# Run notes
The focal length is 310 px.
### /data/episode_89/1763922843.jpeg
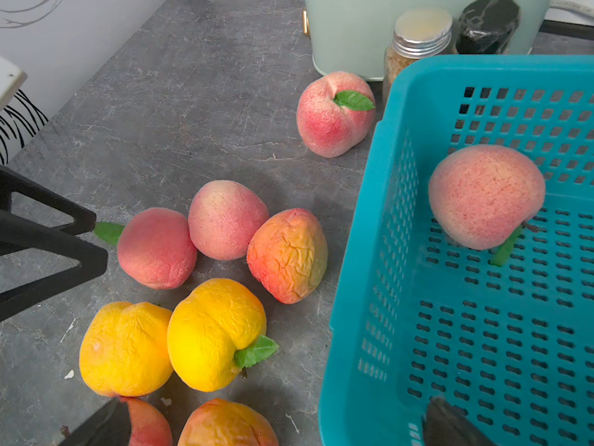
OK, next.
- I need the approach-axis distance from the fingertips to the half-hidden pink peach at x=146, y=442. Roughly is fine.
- 0.06 m in the pointing direction.
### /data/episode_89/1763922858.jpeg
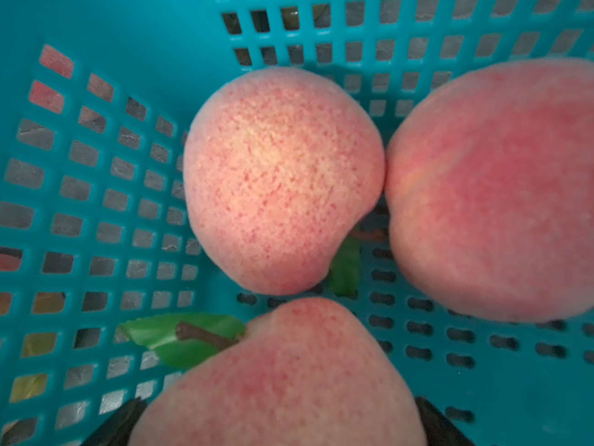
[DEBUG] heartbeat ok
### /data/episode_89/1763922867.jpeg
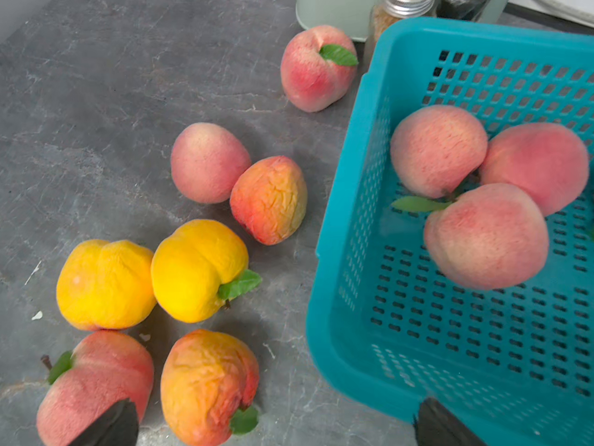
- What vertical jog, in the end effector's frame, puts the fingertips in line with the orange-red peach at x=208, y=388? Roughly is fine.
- Offset is 0.10 m down.
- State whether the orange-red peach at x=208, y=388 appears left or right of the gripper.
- Left!
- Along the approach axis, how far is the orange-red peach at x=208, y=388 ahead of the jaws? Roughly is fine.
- About 0.07 m, forward only.
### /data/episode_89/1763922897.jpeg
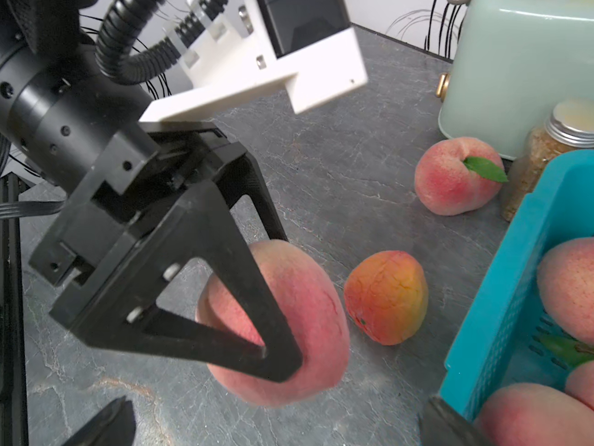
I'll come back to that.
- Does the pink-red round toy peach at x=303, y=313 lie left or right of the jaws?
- My answer: right.
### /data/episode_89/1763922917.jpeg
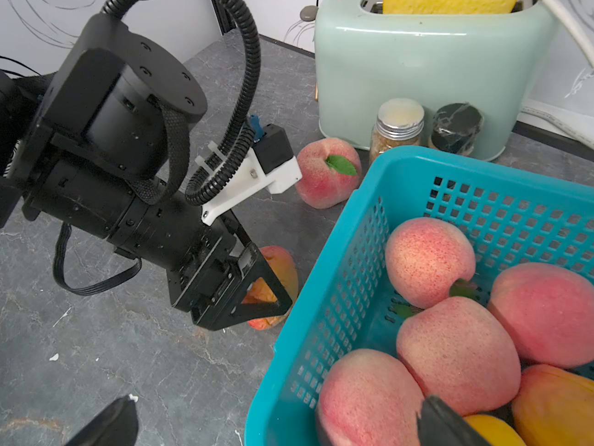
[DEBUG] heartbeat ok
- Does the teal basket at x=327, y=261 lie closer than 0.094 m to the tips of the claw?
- no
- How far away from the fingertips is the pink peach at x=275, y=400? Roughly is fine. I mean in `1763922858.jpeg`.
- Looks like 0.03 m.
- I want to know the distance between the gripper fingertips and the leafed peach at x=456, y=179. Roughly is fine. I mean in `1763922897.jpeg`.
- Close to 0.27 m.
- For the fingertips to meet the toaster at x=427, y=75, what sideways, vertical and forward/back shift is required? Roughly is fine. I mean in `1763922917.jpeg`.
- The fingertips need to go 0.14 m to the right, 0.06 m up and 0.26 m forward.
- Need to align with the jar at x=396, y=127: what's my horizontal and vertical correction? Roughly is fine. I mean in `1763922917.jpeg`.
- Adjust 0.11 m to the right and 0.02 m up.
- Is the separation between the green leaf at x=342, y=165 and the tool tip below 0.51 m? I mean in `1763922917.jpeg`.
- yes
